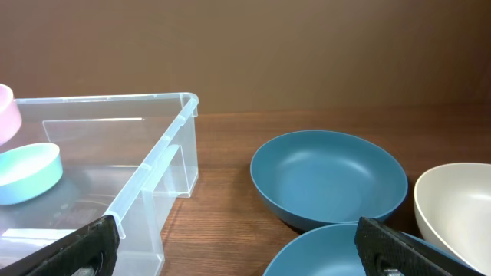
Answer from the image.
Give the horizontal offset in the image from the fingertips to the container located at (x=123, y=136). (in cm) left 20.2 cm
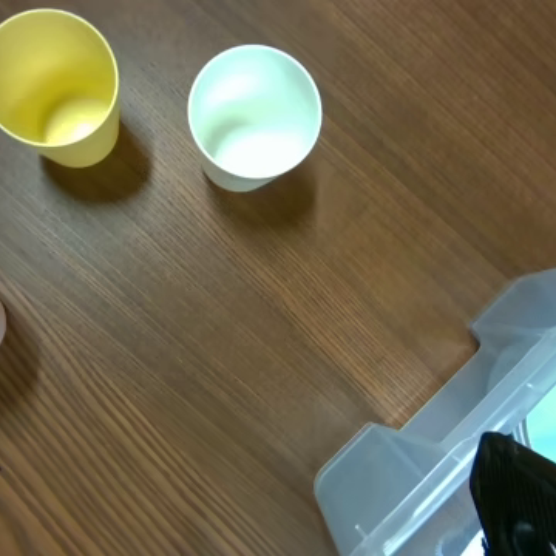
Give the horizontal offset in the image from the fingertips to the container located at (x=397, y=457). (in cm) right 10.3 cm
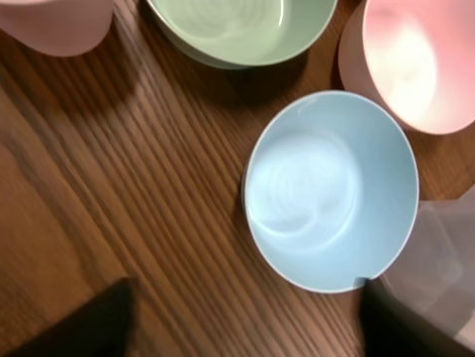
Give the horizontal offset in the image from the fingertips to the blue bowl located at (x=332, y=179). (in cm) right 6.2 cm
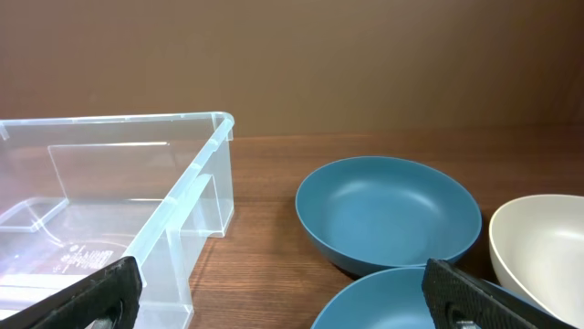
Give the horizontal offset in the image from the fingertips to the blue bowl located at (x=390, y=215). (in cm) right 12.9 cm
